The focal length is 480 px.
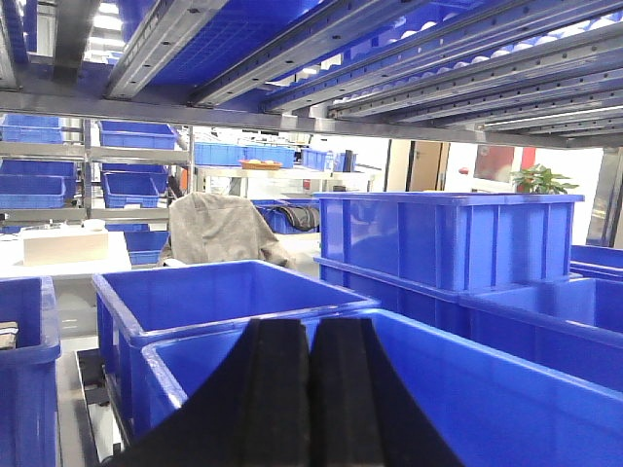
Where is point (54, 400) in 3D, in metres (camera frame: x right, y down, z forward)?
(-0.239, 0.181, 0.473)

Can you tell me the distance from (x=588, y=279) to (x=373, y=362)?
924mm

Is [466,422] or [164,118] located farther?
[164,118]

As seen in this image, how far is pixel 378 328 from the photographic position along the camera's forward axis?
2.172 feet

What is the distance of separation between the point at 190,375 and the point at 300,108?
1.886 feet

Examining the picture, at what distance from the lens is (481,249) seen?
0.789m

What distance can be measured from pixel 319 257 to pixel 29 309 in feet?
1.860

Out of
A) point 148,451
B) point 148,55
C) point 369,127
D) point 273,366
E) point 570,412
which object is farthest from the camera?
point 369,127

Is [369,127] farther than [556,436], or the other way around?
[369,127]

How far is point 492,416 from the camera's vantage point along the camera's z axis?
0.472 metres

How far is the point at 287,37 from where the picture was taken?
0.540m

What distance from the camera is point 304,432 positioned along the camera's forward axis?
0.078 metres

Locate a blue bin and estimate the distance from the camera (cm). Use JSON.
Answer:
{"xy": [545, 389], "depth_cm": 41.9}

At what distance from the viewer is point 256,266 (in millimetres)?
996

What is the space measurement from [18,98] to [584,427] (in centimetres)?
84.1

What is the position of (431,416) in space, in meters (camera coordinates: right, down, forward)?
(0.152, 0.233, 0.557)

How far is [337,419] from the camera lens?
81 millimetres

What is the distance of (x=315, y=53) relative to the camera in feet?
1.775
